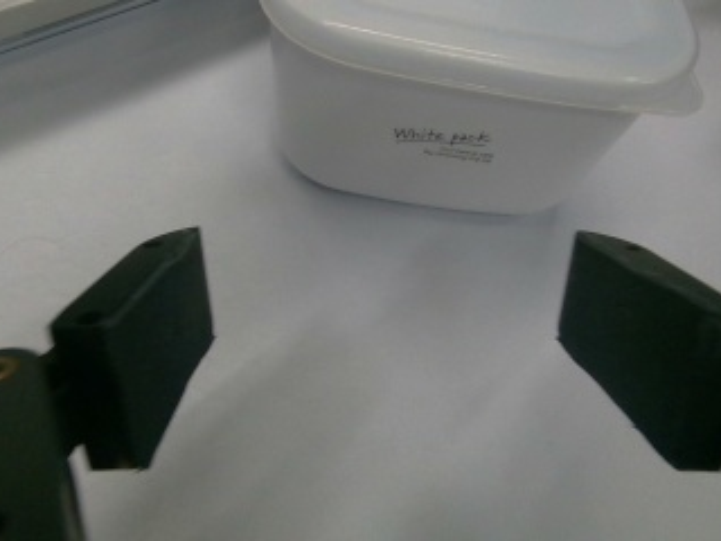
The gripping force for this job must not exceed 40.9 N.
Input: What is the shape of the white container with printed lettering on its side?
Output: The container is roughly rectangular with rounded corners.
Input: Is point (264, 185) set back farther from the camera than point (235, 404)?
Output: yep
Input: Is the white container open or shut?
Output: The white container is shut, with its lid in place.
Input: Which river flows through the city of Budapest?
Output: The Danube
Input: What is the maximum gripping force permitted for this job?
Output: The maximum permitted gripping force is 40.9 N.
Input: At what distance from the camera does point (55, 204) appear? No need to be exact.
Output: around 15 cm
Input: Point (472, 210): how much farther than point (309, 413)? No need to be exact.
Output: around 3 cm
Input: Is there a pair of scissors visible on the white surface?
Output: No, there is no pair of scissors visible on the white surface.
